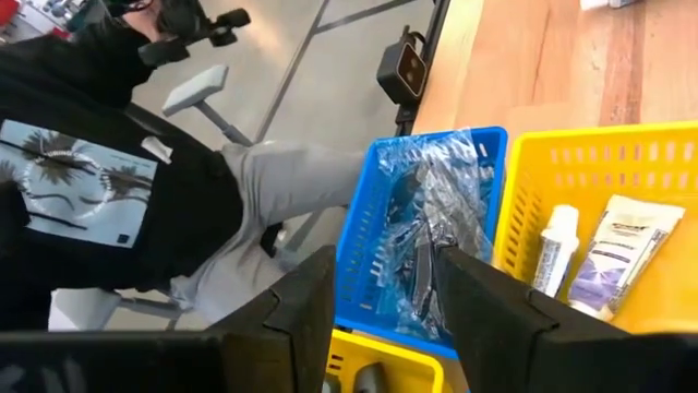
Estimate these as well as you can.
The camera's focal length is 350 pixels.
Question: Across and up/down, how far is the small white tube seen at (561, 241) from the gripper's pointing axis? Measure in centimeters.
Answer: right by 12 cm, then down by 5 cm

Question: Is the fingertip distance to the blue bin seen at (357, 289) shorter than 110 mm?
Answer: no

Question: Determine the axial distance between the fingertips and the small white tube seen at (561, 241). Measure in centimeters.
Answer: ~10 cm

